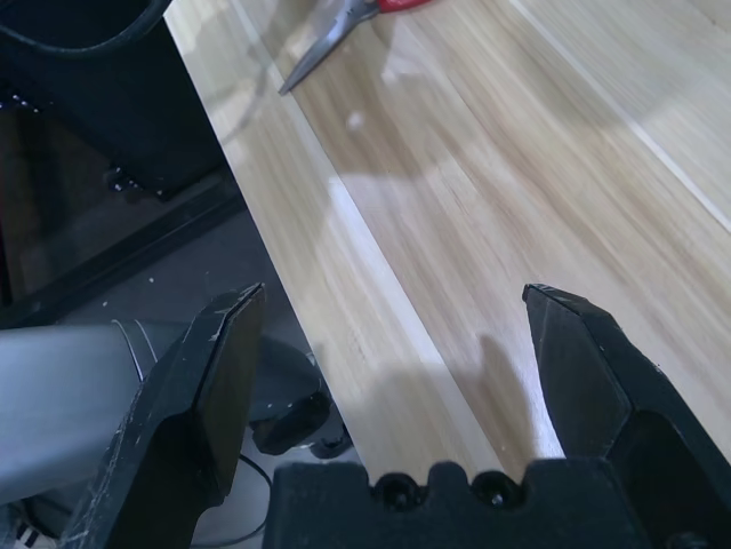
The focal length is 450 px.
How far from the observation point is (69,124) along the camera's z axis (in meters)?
0.753

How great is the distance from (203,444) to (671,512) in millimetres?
79

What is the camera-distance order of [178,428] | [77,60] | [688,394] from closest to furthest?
[178,428] < [688,394] < [77,60]

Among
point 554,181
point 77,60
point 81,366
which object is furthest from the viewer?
point 77,60

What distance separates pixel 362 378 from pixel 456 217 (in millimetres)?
90

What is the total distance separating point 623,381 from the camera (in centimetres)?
8.2

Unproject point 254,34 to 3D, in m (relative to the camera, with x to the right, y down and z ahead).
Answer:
(-0.071, -0.156, 0.298)

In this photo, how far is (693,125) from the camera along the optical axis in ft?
0.704

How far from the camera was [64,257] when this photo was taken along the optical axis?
3.373 feet

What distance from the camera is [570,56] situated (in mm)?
242

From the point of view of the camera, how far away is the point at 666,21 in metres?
0.236

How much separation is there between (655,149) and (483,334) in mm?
121

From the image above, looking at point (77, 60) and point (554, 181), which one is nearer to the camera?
point (554, 181)

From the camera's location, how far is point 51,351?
267 mm

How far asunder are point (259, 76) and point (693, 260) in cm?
25.5

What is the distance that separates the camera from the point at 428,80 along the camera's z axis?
257mm

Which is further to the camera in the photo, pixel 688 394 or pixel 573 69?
pixel 573 69

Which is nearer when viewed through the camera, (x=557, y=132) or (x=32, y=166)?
(x=557, y=132)

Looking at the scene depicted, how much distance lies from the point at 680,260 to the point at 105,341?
317 millimetres

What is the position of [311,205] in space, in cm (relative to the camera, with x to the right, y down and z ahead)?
(-2.7, -3.6, 24.6)

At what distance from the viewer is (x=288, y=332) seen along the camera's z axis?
867mm

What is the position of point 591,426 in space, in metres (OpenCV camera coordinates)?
(0.046, 0.031, 0.090)

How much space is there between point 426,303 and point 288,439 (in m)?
0.305
